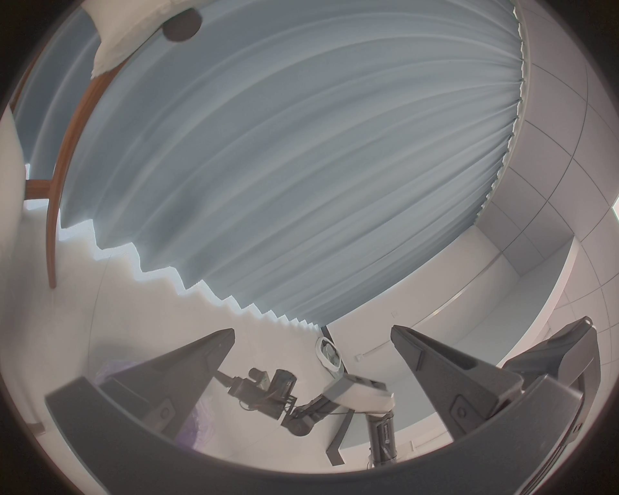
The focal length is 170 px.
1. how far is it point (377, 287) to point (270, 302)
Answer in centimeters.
118.4 centimetres
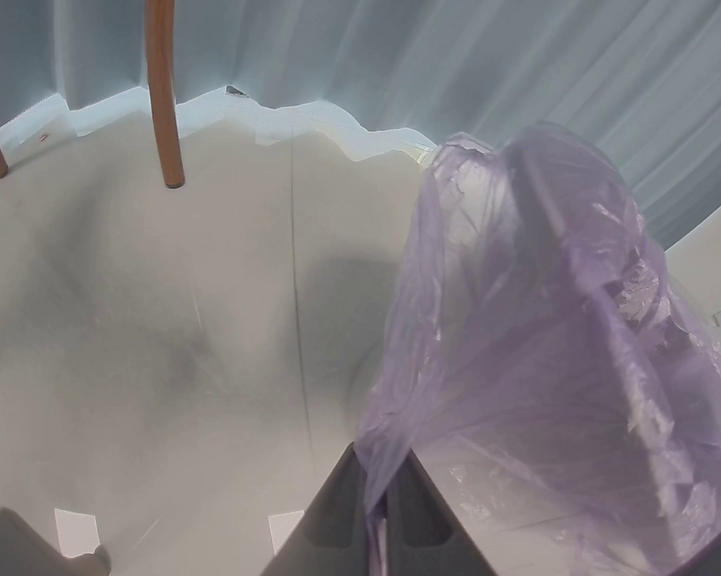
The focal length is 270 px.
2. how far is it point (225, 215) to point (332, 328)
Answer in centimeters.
20.3 centimetres
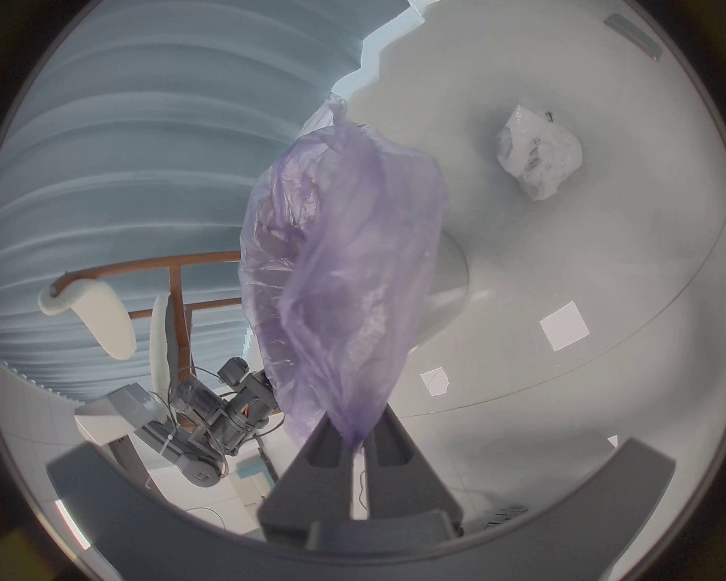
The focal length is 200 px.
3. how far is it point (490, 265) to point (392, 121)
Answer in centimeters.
34.9 centimetres
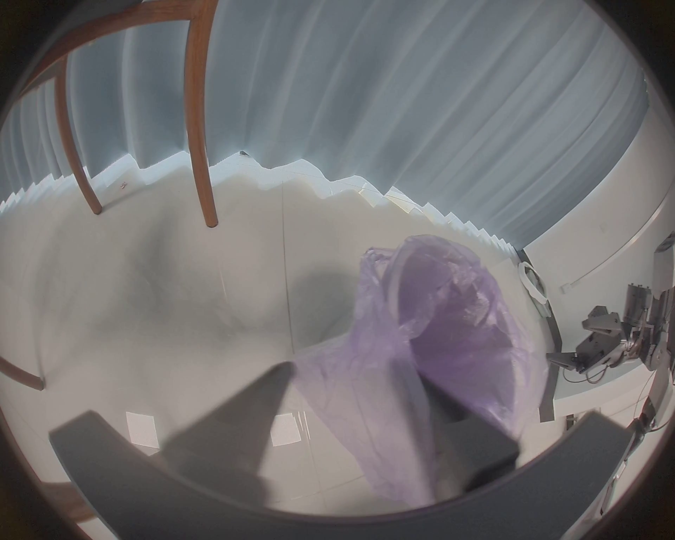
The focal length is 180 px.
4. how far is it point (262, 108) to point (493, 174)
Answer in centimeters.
97.2 centimetres
